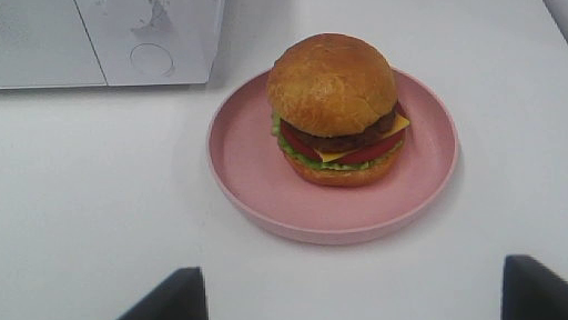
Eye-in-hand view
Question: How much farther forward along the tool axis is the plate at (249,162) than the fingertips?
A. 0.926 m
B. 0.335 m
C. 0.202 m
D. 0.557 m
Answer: B.

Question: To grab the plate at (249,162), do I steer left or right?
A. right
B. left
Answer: B.

